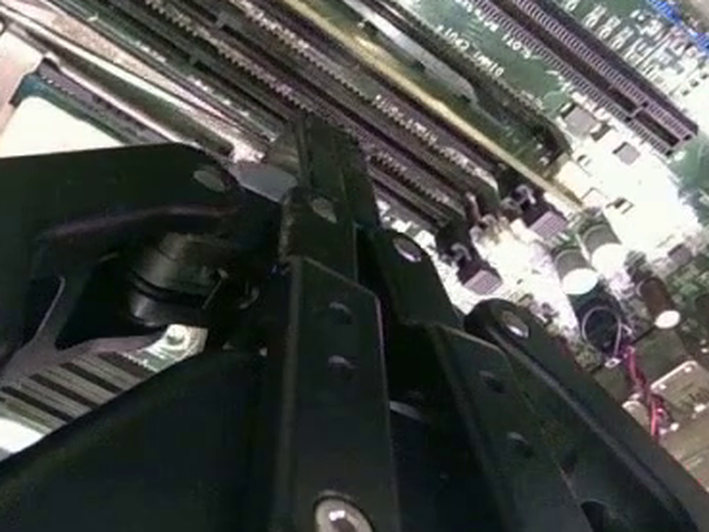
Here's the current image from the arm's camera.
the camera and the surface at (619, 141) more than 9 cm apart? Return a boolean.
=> true
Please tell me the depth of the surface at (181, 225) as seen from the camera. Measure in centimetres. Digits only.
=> 10.2
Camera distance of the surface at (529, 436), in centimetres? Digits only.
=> 9.0
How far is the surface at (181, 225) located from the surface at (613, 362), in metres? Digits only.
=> 0.132
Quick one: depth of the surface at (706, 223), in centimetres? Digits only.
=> 19.6
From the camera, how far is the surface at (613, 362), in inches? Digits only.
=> 7.8
